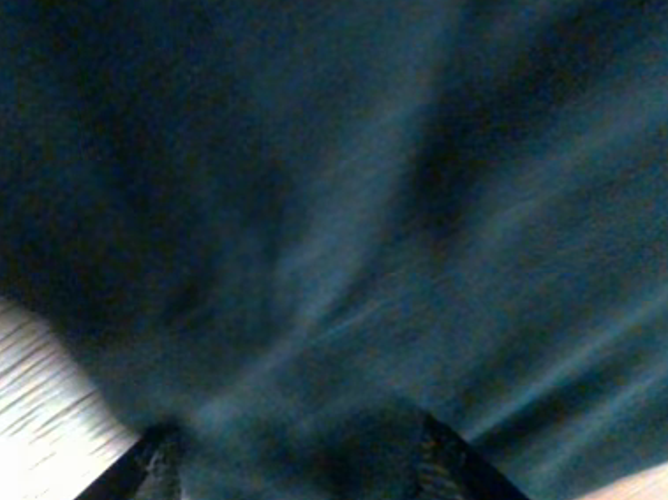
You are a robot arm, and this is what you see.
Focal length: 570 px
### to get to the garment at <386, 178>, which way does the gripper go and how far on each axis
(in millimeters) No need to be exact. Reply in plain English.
15 millimetres to the right, 41 millimetres up and 22 millimetres forward in the hand's frame.

